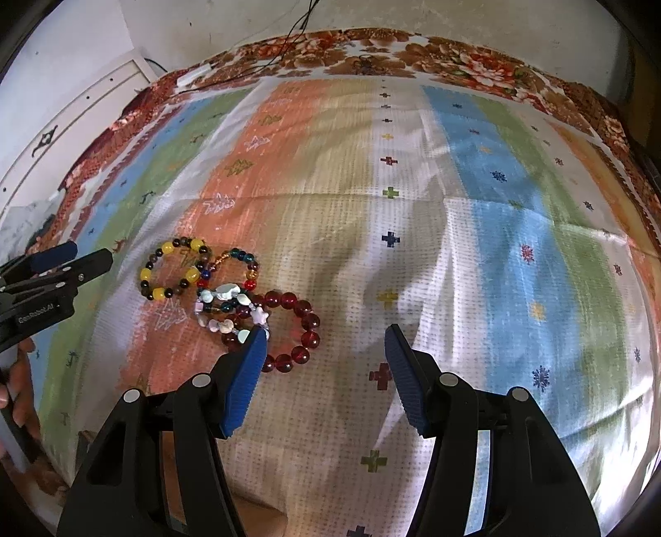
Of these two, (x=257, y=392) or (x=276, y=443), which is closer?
(x=276, y=443)

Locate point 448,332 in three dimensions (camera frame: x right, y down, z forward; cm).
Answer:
(8.8, 4.6, 16.8)

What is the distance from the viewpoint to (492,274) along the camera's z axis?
0.186 metres

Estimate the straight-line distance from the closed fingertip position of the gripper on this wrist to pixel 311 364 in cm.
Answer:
5.1

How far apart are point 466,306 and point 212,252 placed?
0.234 m

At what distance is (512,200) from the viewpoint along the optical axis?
22.3cm

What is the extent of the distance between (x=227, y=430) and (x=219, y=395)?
1.2 cm

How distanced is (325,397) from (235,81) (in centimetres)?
79.4

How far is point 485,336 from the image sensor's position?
164 millimetres

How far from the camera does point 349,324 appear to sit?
18.1 centimetres

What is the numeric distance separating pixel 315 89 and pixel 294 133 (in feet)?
0.638

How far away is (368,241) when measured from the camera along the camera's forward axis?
0.215m

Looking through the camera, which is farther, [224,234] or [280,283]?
[224,234]

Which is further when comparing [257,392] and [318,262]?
[318,262]

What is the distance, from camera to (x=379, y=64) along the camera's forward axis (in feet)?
1.637

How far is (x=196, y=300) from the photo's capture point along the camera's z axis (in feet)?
0.669

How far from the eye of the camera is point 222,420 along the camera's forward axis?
0.202 feet

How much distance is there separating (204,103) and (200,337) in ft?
1.982

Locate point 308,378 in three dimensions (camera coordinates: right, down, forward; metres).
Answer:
(-0.014, 0.074, 0.163)

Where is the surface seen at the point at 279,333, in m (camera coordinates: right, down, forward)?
(-0.037, 0.047, 0.183)

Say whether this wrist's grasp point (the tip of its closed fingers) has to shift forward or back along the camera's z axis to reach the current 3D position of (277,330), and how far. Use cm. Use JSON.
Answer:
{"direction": "forward", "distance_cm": 5.5}

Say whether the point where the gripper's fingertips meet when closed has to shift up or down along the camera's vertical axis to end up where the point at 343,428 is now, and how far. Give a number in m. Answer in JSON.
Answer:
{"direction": "down", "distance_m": 0.066}

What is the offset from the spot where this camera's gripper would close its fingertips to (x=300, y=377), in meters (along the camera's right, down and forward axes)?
(-0.021, 0.037, 0.035)

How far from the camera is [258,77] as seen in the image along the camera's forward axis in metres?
0.529

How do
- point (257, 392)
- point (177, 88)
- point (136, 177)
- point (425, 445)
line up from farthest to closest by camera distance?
point (177, 88) > point (136, 177) > point (257, 392) > point (425, 445)

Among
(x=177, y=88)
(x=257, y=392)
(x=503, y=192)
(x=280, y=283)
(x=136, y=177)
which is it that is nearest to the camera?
(x=257, y=392)

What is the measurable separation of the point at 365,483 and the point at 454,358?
106mm
